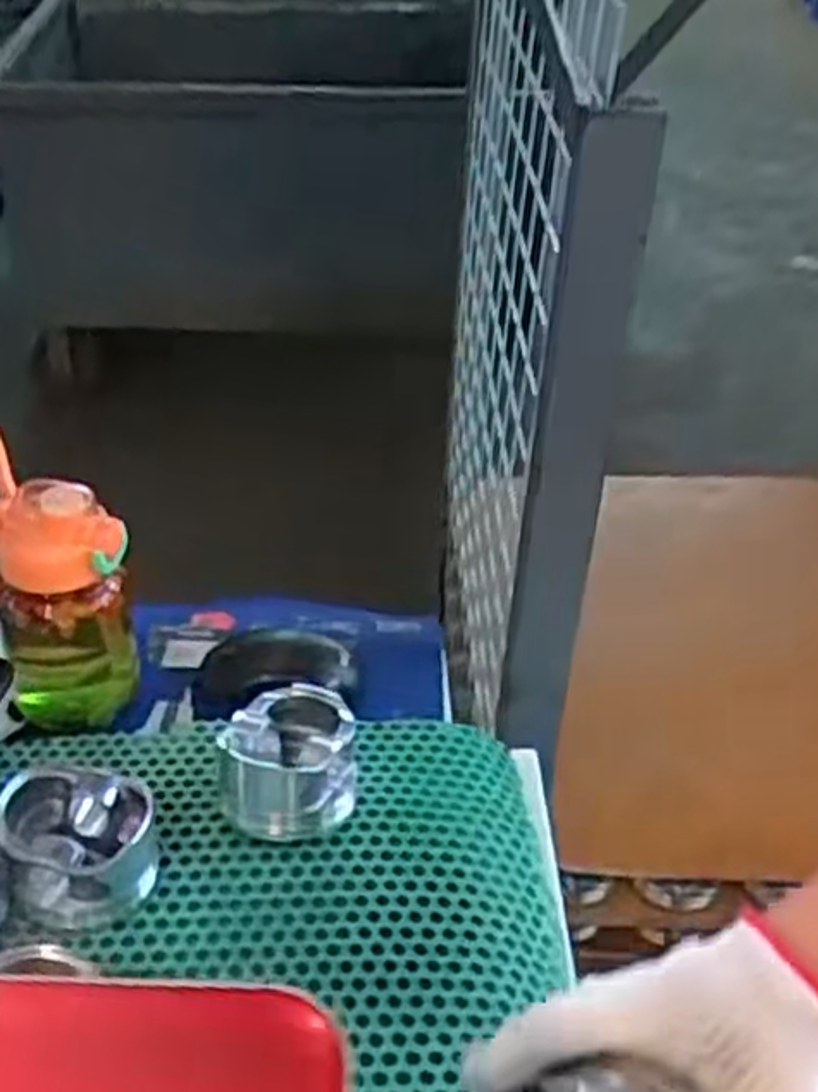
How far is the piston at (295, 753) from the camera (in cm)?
73.1
